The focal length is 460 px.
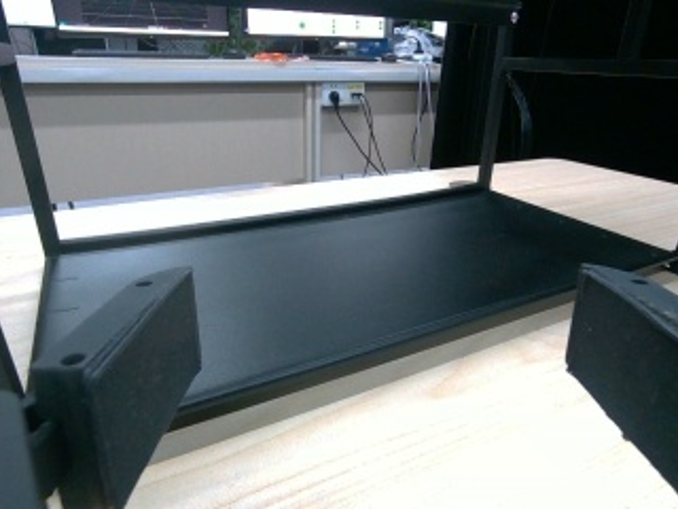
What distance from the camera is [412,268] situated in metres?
0.286

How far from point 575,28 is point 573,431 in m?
1.342

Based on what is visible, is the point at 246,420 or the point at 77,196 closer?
the point at 246,420

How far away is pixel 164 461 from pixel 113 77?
1.336 meters

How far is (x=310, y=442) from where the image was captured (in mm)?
174

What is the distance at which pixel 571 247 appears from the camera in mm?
324

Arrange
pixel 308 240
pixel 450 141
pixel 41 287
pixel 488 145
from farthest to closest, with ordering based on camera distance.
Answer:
pixel 450 141
pixel 488 145
pixel 308 240
pixel 41 287

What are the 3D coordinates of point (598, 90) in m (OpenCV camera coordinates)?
(0.688, -0.435, 1.198)

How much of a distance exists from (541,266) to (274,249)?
0.174 m

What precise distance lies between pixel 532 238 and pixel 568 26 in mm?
1173

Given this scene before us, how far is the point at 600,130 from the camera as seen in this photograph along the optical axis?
1.215 meters

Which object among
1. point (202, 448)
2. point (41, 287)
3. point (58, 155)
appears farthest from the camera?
point (58, 155)

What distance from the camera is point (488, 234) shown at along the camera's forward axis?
343 mm

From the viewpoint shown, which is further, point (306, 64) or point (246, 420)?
point (306, 64)

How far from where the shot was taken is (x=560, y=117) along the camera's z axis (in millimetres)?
1302

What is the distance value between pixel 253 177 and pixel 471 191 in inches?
48.61

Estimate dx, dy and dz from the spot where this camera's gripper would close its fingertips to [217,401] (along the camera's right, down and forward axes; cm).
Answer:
(-5.6, 4.6, 5.3)

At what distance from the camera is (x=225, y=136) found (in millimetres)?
1472

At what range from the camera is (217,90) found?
1406 millimetres

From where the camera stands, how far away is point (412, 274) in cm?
27.8

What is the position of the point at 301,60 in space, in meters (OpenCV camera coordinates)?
(-0.135, -0.714, 1.687)

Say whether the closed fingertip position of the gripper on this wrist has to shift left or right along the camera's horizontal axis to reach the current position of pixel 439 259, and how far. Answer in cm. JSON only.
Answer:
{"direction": "right", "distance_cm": 5.4}

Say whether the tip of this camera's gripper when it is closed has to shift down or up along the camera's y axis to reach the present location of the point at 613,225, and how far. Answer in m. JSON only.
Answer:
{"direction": "up", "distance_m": 0.032}

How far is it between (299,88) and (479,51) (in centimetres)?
58.7

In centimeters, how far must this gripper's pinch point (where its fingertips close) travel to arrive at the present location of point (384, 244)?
20.7

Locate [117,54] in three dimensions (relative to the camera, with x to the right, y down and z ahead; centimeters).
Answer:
(-76.8, -69.6, 159.2)

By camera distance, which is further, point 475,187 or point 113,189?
point 113,189
